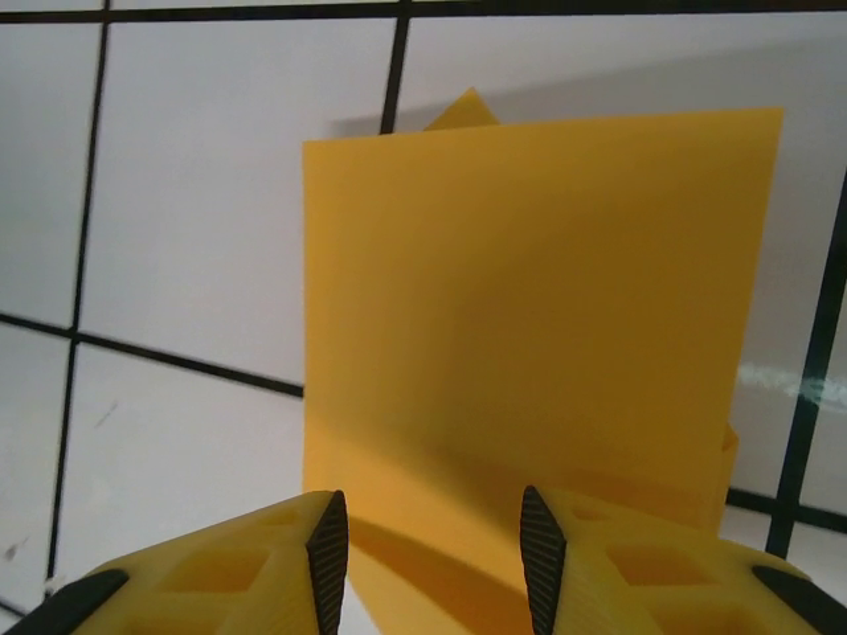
What is the projected distance from the fingertips to the sheet at column 530, row 304 along the approach direction?
=> roughly 38 millimetres
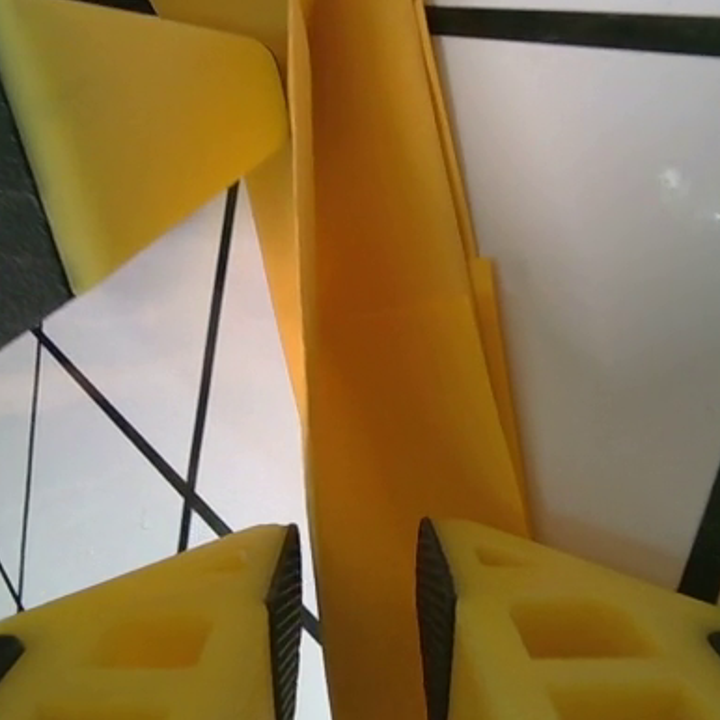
What is the projected distance from the fingertips to the paper at column 385, row 316 along the approach direction?
=> roughly 21 millimetres
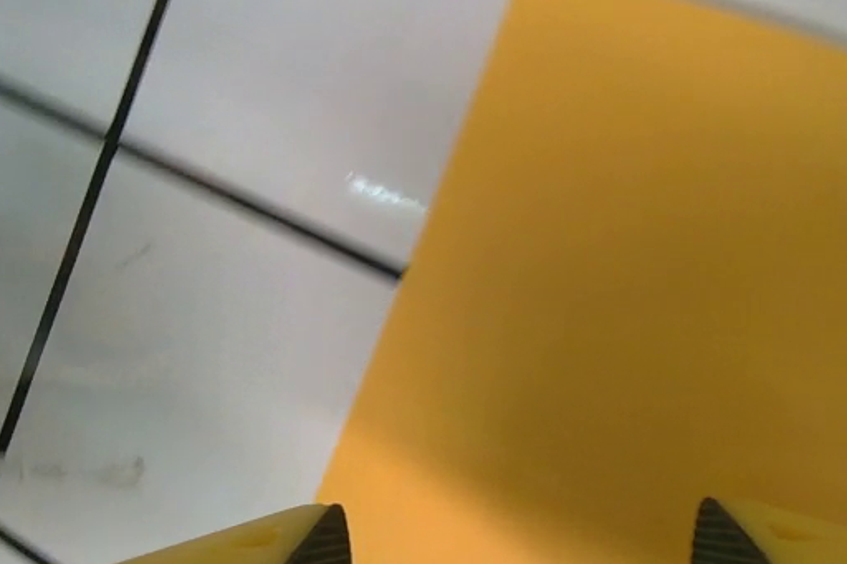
What is the projected distance from the fingertips to the paper at column 674, row 305 along the approach direction?
=> roughly 39 millimetres
